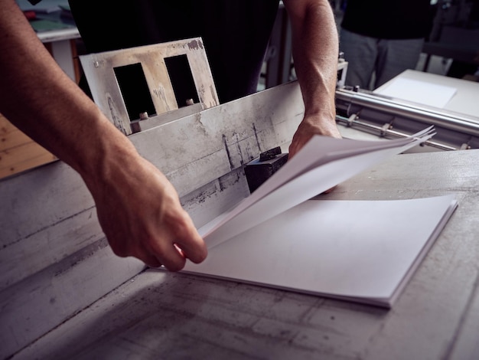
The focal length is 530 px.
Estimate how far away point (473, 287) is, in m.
0.63
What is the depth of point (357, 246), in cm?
68.8
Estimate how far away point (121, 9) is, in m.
1.10
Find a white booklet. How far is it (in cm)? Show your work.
Position in the image: (326, 229)
Edge pixels: (186, 266), (454, 208)
Size in pixels = √((454 − 186)² + (266 − 208)²) = 274 px
Actual size ≈ 35.6 cm
Distance = focal length × actual size ÷ size in pixels = 530 × 35.6 ÷ 274 = 68.9 cm
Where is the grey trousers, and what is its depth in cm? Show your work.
Position in the image: (376, 58)
Edge pixels: (346, 60), (420, 54)
Size in pixels = √((420 − 346)² + (60 − 54)²) = 74 px
Actual size ≈ 30.3 cm
Distance = focal length × actual size ÷ size in pixels = 530 × 30.3 ÷ 74 = 217.0 cm
